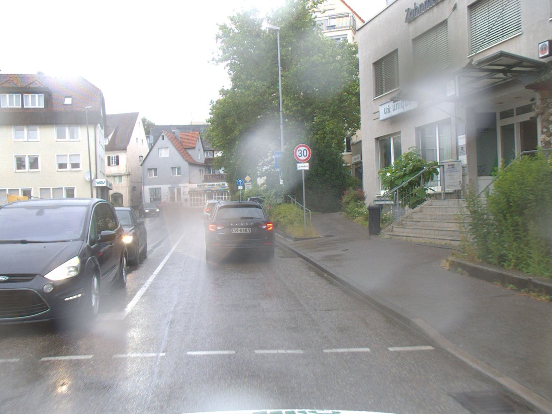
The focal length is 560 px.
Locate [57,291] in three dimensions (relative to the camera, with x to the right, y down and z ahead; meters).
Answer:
(-2.59, 0.95, 6.58)

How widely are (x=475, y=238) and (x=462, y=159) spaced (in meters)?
8.55

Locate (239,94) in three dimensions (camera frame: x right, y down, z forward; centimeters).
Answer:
(-210, -621, 3212)

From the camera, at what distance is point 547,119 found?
1410 centimetres

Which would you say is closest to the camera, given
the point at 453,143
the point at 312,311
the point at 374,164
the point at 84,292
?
the point at 84,292

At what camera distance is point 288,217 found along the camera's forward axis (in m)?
21.2

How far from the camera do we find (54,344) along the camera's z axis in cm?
647

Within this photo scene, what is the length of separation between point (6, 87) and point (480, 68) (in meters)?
49.8

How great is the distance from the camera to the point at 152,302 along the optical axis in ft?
28.6

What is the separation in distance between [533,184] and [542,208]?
0.41 metres

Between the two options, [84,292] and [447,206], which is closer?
[84,292]

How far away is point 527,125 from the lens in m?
18.5

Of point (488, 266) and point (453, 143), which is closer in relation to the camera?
point (488, 266)

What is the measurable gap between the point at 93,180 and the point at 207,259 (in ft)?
143

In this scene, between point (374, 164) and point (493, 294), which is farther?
point (374, 164)

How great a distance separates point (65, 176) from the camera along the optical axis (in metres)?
53.4

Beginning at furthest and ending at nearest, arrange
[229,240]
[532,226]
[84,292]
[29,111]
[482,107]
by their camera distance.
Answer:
[29,111], [482,107], [229,240], [532,226], [84,292]

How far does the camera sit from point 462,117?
18.0 m

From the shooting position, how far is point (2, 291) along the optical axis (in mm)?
6400

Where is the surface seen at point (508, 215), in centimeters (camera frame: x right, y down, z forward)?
(399, 13, 963)

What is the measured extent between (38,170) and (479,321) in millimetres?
57527

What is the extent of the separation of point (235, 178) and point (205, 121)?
70.1 ft

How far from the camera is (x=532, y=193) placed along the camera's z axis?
930cm
